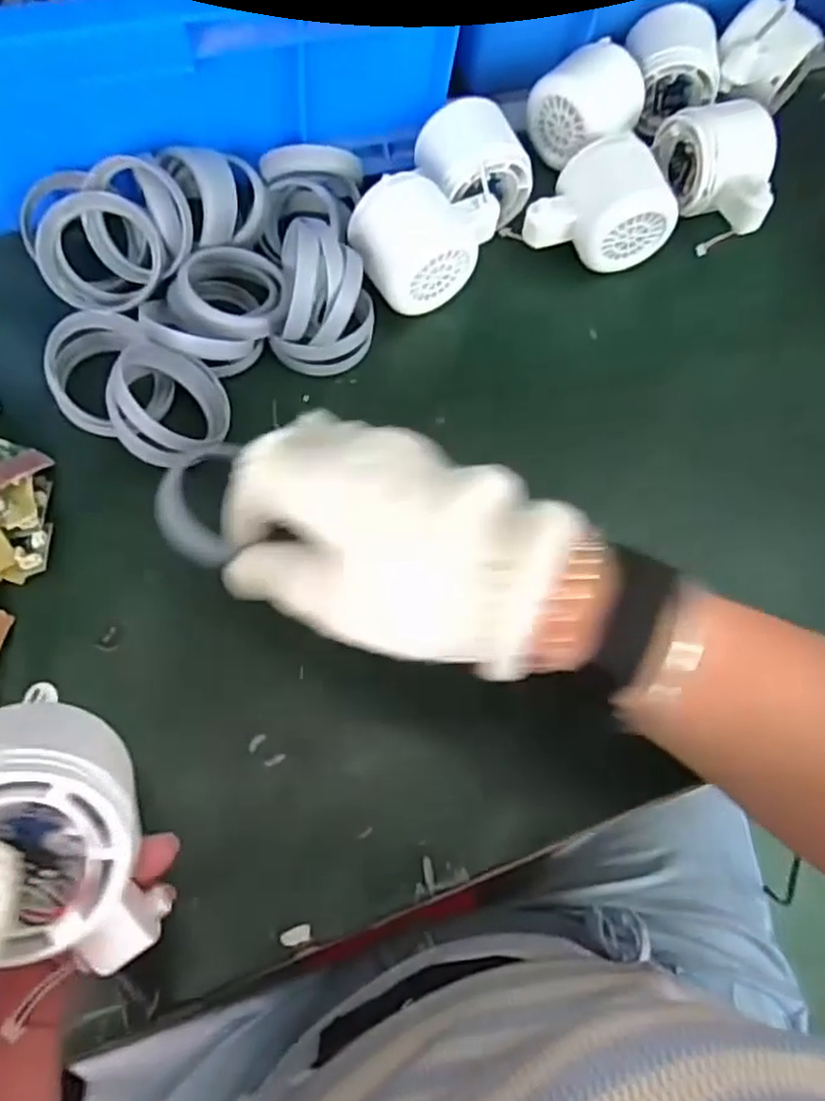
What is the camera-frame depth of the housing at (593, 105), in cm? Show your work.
Opposite edges: (527, 135), (640, 70)
Real size parallel to the image plane ~ 8.1 cm
Size in pixels = sqrt((640 - 527)**2 + (135 - 70)**2) = 130 px
Focal length ~ 730 px
Depth = focal length * real size / size in pixels = 730 * 8.1 / 130 = 45.5 cm
